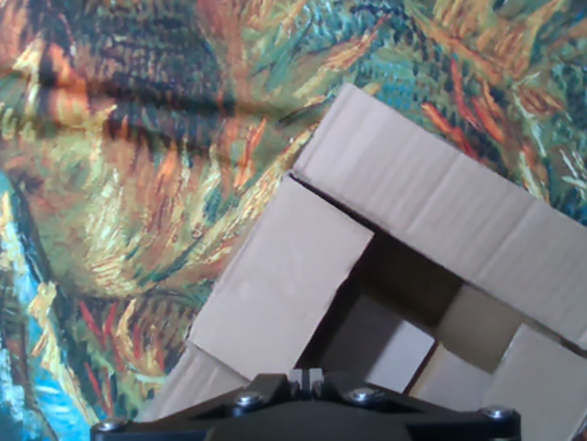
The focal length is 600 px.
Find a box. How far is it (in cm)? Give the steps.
Position in the image: (395, 225)
Opposite edges: (261, 218), (583, 415)
Size in the image = √((583 − 261)² + (415 − 218)²) = 377 px
Actual size ≈ 20.4 cm
Distance = focal length × actual size ÷ size in the image = 600 × 20.4 ÷ 377 = 32.5 cm
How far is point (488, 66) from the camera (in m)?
0.46
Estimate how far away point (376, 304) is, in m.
0.40
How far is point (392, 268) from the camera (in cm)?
45.9
